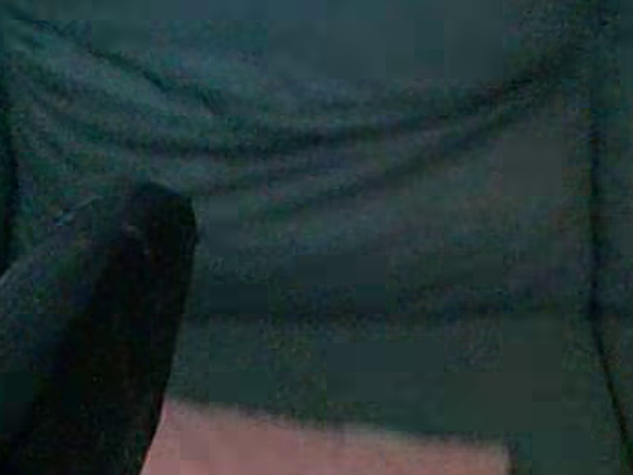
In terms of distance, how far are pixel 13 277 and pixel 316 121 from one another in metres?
0.47

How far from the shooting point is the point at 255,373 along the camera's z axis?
0.55 meters

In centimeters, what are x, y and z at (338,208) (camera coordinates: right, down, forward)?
(1.8, -2.3, 56.1)

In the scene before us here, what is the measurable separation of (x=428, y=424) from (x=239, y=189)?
0.22 metres

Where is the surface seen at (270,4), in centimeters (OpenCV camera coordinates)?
(-3.2, -16.4, 50.9)

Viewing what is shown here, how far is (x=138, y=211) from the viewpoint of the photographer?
0.09 m

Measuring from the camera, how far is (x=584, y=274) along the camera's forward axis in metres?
0.58

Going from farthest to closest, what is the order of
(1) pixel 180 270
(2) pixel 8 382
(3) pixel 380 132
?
(3) pixel 380 132 → (1) pixel 180 270 → (2) pixel 8 382

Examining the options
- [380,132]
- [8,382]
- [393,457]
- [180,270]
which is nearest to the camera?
[8,382]

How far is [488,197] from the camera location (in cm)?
55.7

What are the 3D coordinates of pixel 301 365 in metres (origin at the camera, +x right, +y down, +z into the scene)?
(-0.009, 0.093, 0.557)

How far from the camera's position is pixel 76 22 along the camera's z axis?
55.3 centimetres

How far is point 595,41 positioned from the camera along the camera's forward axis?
0.54m

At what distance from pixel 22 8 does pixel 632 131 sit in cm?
48.1

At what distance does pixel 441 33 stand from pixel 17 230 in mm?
391

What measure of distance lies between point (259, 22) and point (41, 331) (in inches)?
18.76

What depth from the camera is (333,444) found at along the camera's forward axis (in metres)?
0.42

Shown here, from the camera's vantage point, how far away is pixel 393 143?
54.4 cm

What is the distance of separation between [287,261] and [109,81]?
0.19 metres

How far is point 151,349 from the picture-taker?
86 mm

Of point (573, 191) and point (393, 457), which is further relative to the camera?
point (573, 191)

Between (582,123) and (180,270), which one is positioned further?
(582,123)
